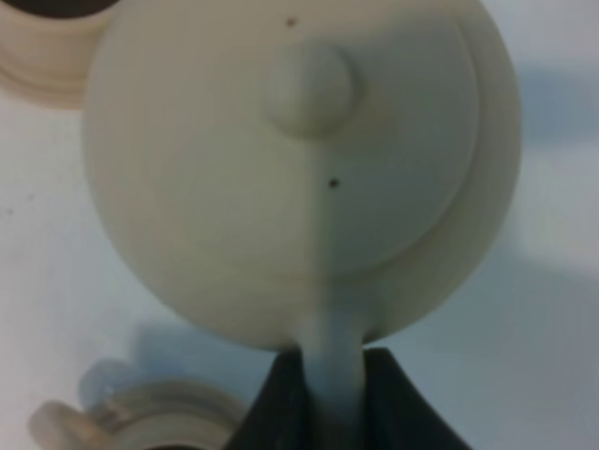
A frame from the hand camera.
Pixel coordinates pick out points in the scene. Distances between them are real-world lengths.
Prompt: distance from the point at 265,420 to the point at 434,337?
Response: Straight line: 14.8 cm.

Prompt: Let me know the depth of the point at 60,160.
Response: I'd say 20.9 cm.

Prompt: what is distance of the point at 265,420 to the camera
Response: 9.1 cm from the camera.

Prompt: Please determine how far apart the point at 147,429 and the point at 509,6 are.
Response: ~21.4 cm

